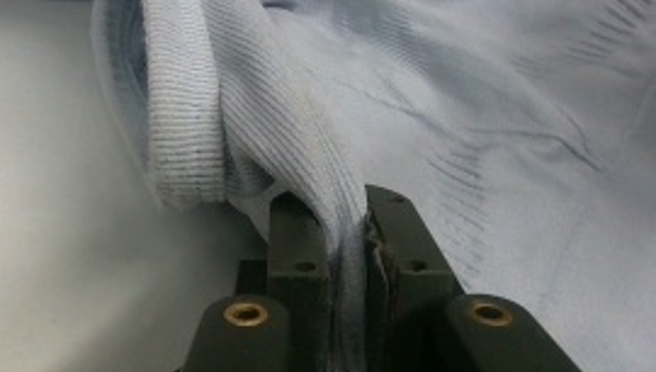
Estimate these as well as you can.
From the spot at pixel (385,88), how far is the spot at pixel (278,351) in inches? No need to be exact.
7
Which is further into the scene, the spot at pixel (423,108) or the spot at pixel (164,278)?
spot at pixel (423,108)
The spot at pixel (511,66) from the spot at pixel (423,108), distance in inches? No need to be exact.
2
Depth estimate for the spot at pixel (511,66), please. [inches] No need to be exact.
10
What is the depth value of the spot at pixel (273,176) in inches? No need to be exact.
4
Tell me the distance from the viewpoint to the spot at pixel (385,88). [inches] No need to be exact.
9
